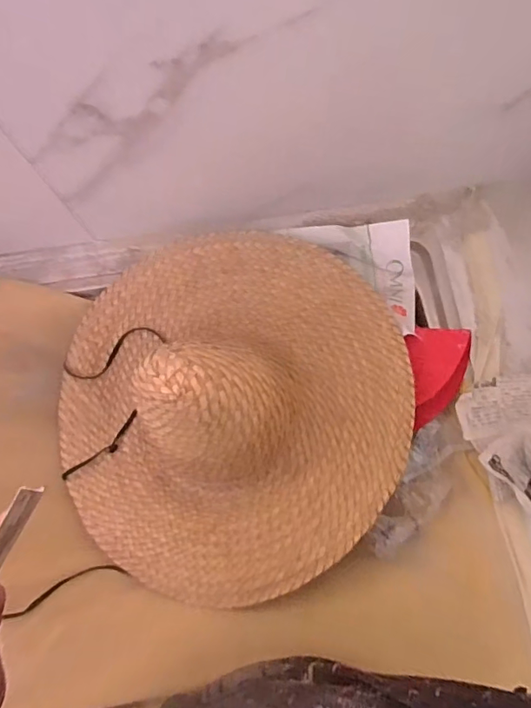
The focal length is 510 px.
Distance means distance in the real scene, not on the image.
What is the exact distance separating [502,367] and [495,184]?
26.1cm

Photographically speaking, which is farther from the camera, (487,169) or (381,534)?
(487,169)

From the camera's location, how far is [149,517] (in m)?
0.651

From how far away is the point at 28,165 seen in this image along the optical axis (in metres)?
0.580

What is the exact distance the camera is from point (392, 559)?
59.9 centimetres

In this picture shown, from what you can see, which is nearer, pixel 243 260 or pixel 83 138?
pixel 83 138

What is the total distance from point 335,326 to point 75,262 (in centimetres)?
37.4

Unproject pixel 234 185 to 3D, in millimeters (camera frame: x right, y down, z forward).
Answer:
(-37, -210, 641)

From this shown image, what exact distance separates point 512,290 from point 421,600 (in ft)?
1.353

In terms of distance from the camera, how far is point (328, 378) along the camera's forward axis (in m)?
0.655

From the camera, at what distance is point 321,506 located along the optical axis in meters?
0.589

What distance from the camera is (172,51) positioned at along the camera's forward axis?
440 mm

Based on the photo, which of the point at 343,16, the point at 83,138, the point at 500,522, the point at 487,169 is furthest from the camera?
the point at 487,169

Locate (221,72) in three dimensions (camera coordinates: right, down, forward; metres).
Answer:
(-0.039, -0.261, 0.475)

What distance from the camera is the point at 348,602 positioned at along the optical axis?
0.592m

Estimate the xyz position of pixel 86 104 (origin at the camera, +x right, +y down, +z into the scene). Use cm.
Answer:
(-16.5, -23.4, 49.2)

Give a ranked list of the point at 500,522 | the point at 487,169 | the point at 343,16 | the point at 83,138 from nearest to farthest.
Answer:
the point at 343,16 → the point at 83,138 → the point at 500,522 → the point at 487,169

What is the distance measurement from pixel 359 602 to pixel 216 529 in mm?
185

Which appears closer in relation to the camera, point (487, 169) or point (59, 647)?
point (59, 647)

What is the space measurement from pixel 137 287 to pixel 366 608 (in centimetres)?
48.9

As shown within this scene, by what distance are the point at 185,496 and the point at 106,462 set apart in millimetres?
123

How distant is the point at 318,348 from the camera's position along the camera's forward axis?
0.670 meters

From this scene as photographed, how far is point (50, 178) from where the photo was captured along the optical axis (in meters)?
0.599
